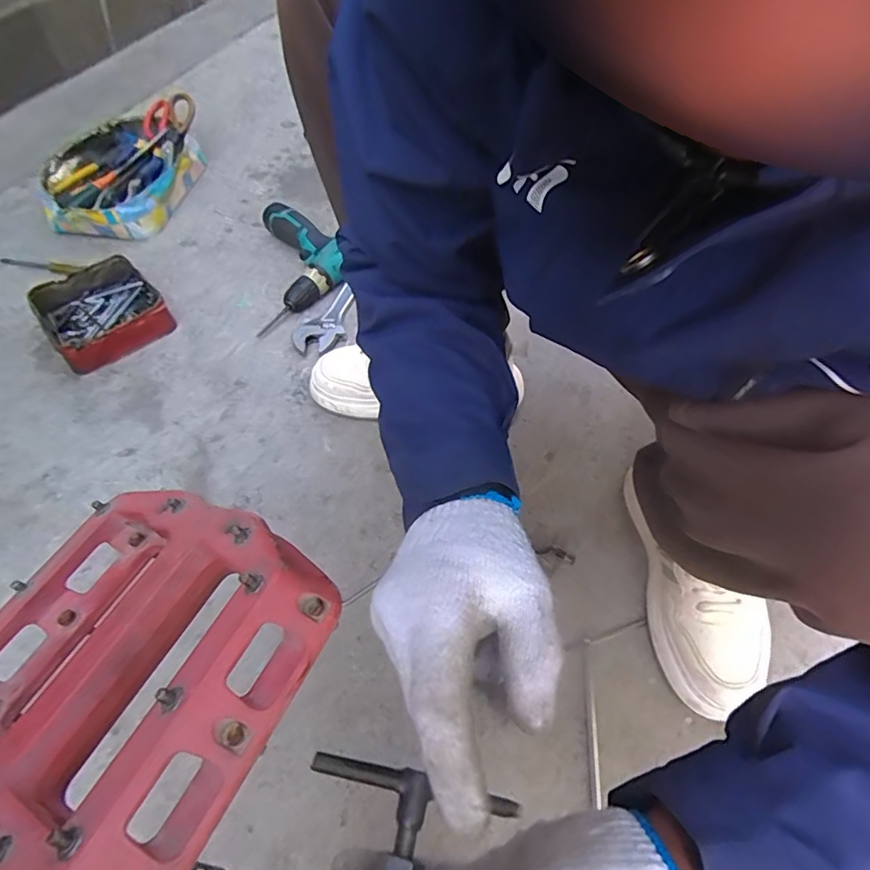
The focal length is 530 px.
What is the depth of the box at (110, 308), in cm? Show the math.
Edges: (48, 339), (152, 285)
Real span ≈ 17.3 cm
Apparent span = √((152 - 48)² + (339 - 285)²) = 117 px
Depth = focal length · real span / apparent span = 530 · 17.3 / 117 = 78.4 cm
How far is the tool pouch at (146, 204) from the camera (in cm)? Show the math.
Edges: (50, 228), (205, 163)
Real span ≈ 30.4 cm
Apparent span = √((205 - 50)² + (228 - 163)²) = 168 px
Depth = focal length · real span / apparent span = 530 · 30.4 / 168 = 95.9 cm
